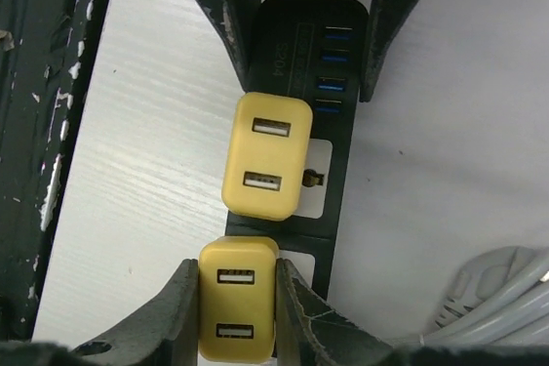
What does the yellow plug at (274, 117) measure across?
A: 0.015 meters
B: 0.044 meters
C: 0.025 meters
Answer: C: 0.025 meters
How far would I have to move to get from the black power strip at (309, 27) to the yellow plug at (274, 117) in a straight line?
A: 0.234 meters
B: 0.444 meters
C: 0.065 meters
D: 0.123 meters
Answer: C: 0.065 meters
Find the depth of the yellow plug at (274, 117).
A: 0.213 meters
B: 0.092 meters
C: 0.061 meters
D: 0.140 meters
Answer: D: 0.140 meters
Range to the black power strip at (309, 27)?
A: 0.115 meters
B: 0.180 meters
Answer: B: 0.180 meters
